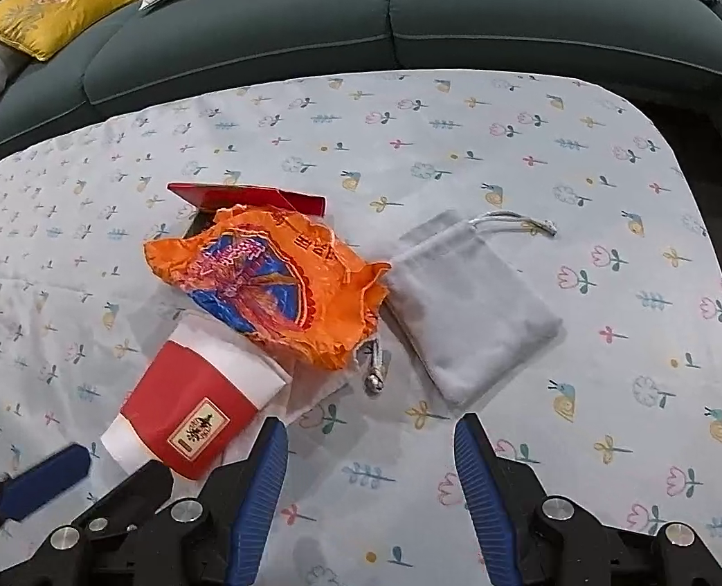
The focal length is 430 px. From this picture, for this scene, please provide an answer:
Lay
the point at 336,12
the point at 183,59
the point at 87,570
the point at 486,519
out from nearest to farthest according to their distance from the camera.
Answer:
the point at 87,570 → the point at 486,519 → the point at 336,12 → the point at 183,59

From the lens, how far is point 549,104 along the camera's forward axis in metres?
0.311

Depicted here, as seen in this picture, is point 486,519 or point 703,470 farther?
point 703,470

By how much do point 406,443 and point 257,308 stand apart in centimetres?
9.7

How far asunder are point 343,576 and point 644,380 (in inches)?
7.20

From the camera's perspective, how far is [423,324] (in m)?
0.217

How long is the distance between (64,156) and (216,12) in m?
0.485

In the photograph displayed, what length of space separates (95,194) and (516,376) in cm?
39.3

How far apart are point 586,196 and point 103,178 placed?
0.424 metres

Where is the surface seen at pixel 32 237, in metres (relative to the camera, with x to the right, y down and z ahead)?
(-0.336, -0.063, 0.344)

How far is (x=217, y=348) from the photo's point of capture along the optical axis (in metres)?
0.191

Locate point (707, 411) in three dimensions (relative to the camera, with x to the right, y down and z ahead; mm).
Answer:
(189, 61, 171)

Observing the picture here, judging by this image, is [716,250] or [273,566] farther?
[716,250]

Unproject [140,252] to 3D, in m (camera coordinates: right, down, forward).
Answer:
(-0.167, -0.033, 0.296)

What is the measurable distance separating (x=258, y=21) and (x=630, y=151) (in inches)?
27.12

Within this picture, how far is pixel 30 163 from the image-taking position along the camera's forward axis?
434mm

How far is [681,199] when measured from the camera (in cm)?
24.3

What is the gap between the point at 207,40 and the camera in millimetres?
694

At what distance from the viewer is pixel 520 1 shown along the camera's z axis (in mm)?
579

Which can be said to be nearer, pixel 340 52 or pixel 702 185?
pixel 340 52

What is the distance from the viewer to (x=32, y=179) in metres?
0.408

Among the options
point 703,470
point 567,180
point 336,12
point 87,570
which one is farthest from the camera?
point 336,12

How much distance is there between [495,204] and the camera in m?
0.263
